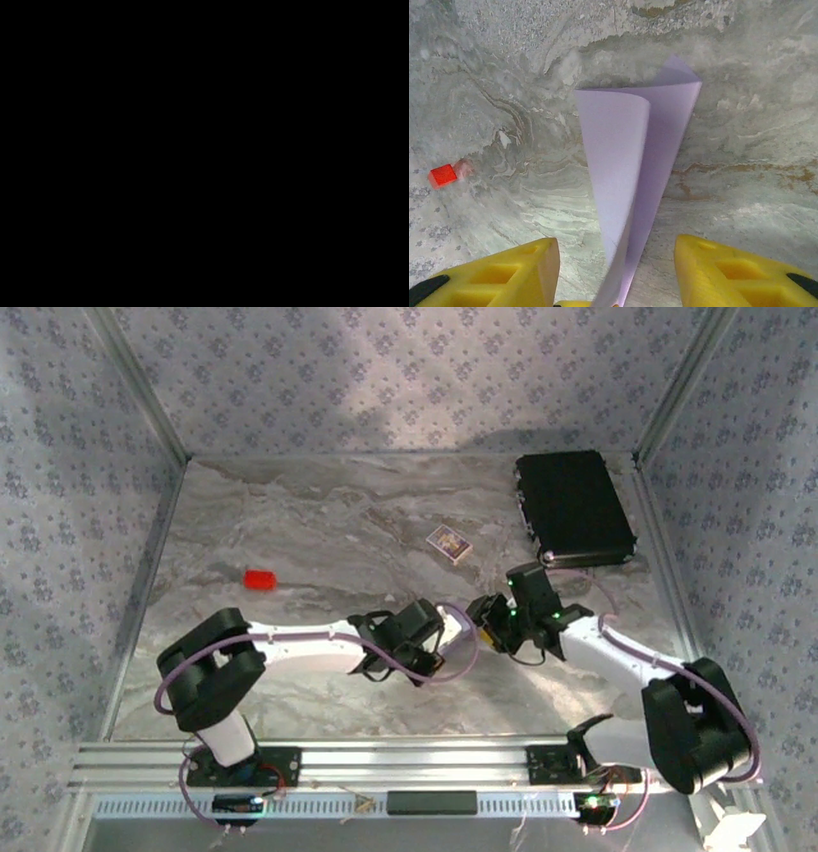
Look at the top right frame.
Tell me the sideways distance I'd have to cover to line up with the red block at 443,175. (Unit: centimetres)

Left by 29.2 cm

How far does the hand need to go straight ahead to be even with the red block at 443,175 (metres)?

0.298 m

